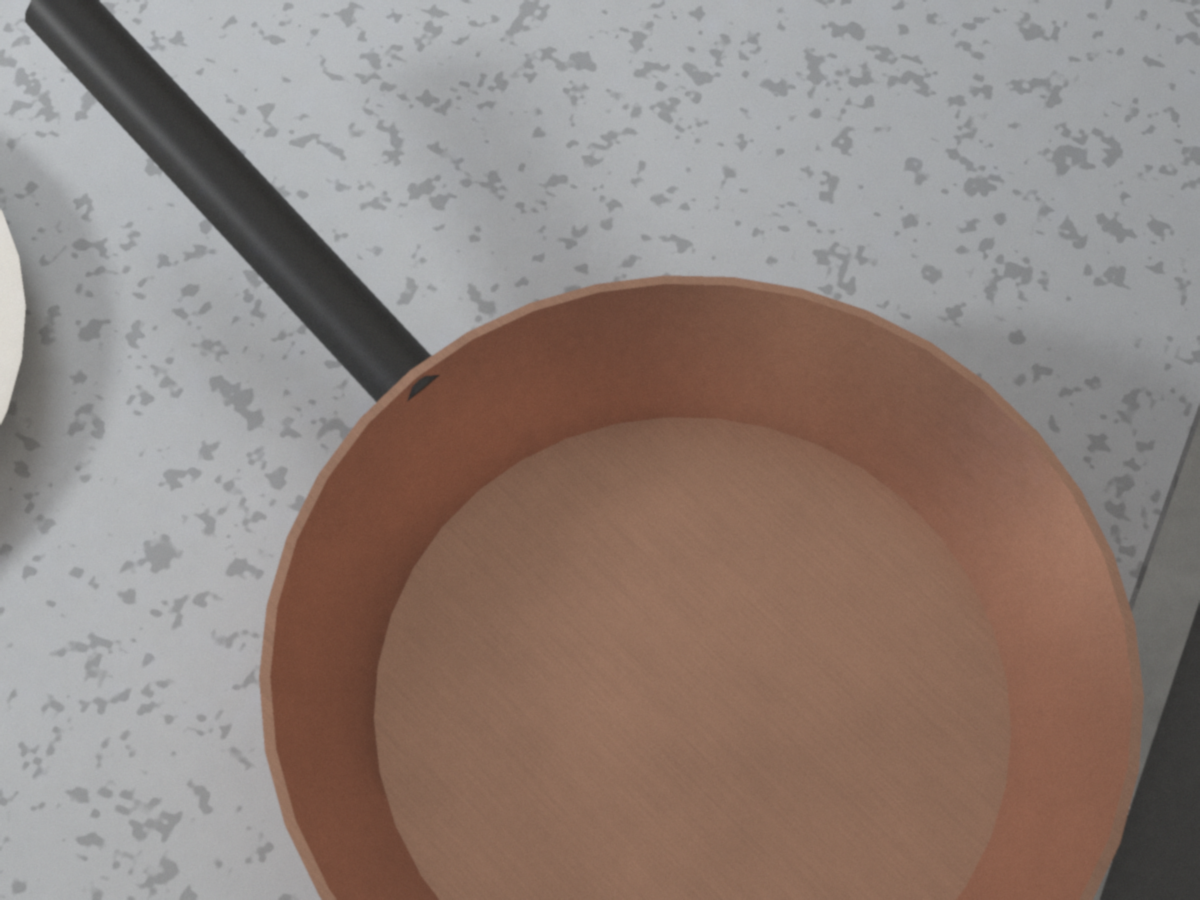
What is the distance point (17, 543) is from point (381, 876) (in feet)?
0.528

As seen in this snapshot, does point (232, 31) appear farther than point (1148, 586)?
No

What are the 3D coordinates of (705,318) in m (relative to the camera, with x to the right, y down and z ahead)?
(0.032, -0.040, 0.559)

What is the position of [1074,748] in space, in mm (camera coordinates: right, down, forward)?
(131, 83, 509)

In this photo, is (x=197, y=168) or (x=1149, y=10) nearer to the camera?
(x=197, y=168)

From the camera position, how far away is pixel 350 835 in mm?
496

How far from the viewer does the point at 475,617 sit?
54.8cm

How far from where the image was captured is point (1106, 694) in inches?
19.90

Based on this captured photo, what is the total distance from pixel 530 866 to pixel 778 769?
76 mm

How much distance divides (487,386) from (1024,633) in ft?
0.573

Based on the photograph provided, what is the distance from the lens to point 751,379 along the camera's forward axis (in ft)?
1.868

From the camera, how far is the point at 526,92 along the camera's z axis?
0.639 meters

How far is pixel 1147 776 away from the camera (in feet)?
4.732

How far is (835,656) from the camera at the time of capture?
54.4cm

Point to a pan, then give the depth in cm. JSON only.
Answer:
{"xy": [664, 589], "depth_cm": 55.3}

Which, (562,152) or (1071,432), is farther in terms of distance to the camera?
(562,152)

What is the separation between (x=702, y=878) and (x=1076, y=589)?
0.134m

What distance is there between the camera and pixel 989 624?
0.549 meters
